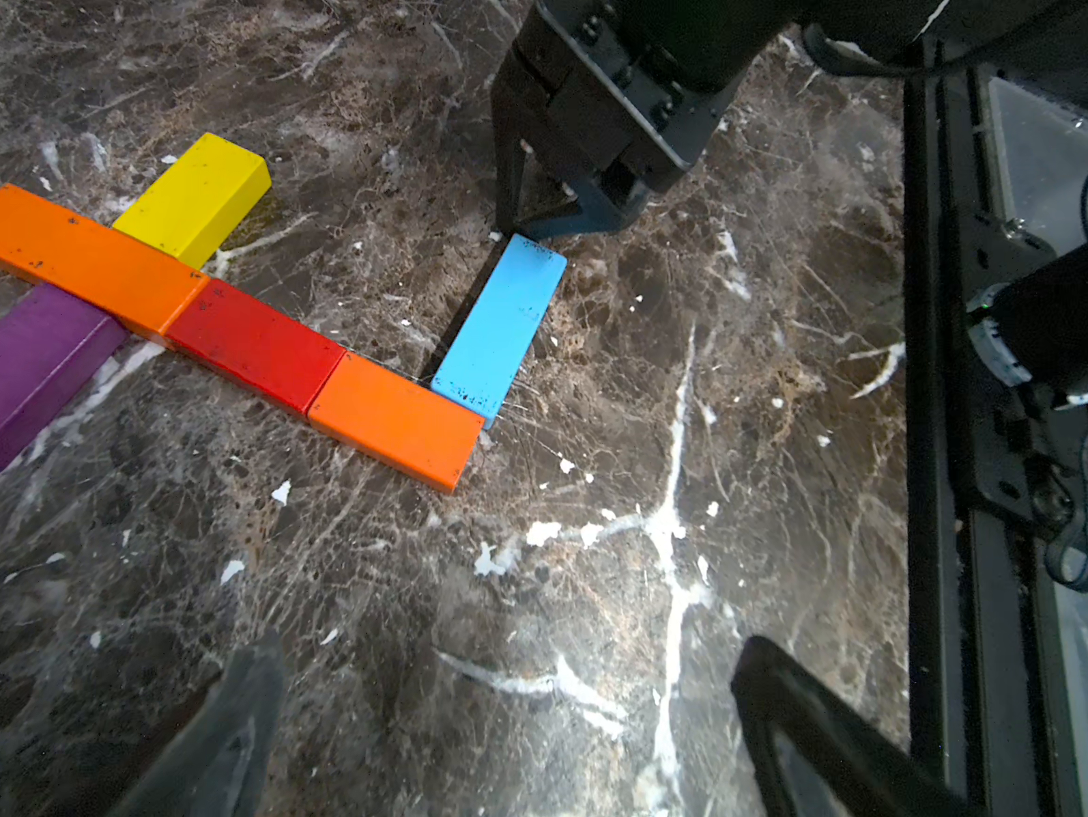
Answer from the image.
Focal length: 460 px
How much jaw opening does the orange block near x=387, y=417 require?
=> It measures about 3.0 cm.
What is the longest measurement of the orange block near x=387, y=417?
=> My estimate is 6.0 cm.
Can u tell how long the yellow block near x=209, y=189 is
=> It's 5.8 cm long.
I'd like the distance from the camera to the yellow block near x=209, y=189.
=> Somewhere near 19.7 cm.
